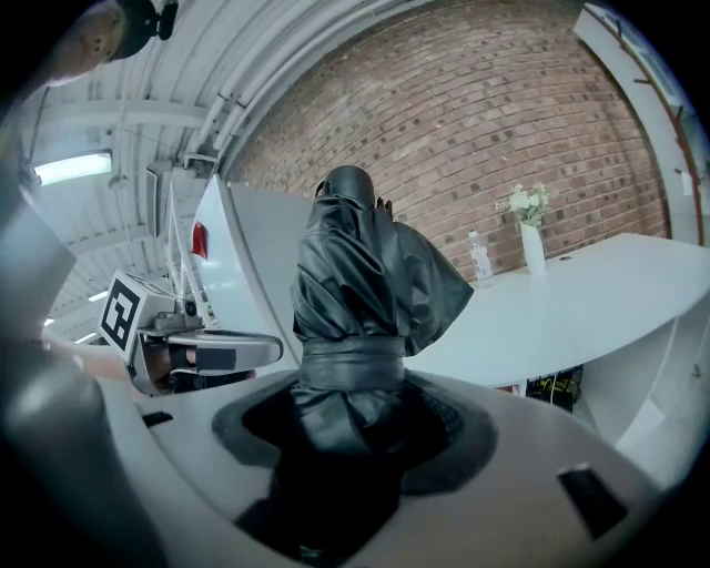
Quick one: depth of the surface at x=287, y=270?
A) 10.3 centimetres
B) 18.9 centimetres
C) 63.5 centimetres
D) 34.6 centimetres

C)

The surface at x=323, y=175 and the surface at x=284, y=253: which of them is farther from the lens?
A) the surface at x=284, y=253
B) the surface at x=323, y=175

B)

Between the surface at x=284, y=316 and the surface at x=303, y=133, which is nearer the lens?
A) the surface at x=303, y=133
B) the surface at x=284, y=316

B)

